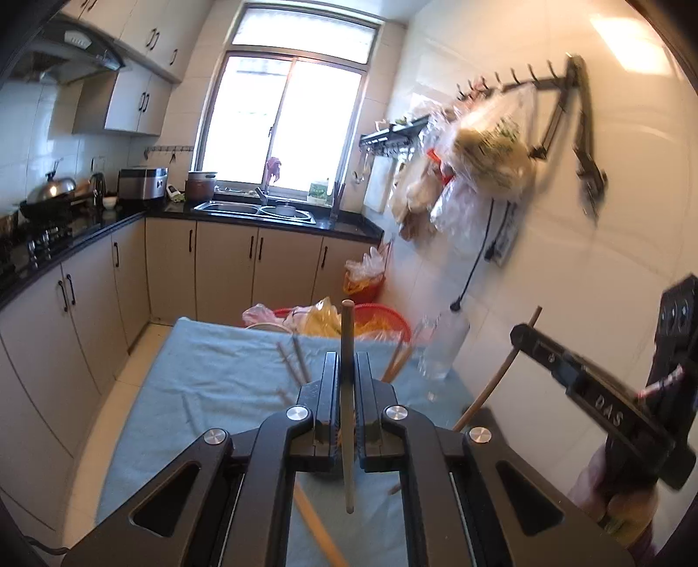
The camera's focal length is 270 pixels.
Query: Is the spot at pixel [554, 322] further away from the camera than the spot at pixel [228, 160]? Write 1 for yes and 0 for no.
Result: 0
Query: How much distance separates the camera from the spot at pixel [204, 162]? Measure in cm. Just the number.
Result: 168.4
Query: please estimate depth for the spot at pixel [289, 318]
Measure in cm. Just the number.
Result: 98.0
Query: How far is the spot at pixel [439, 407] from where the picture was taken? Measure in cm. Just the number.
Result: 51.5
Query: What's the camera depth reading for the spot at pixel [474, 110]? Measure in cm. Just the number.
Result: 53.1
Query: Report the depth value at the spot at pixel [394, 169]. Measure in cm. Just the number.
Result: 142.1
